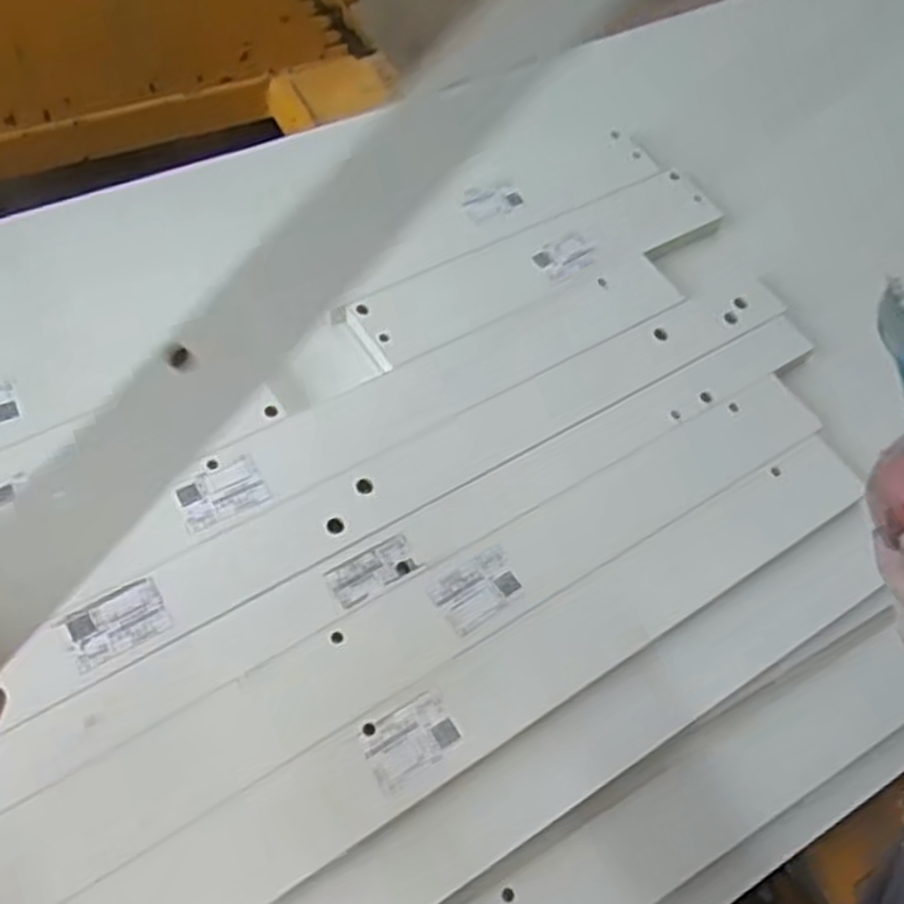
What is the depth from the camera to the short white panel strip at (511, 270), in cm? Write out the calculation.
Opposite edges: (359, 341), (698, 190)
Physical size across the view ≈ 31.0 cm
Apparent size = √((698 - 359)² + (341 - 190)²) = 371 px
Focal length ≈ 870 px
Depth = focal length × physical size / apparent size = 870 × 31.0 / 371 = 72.7 cm
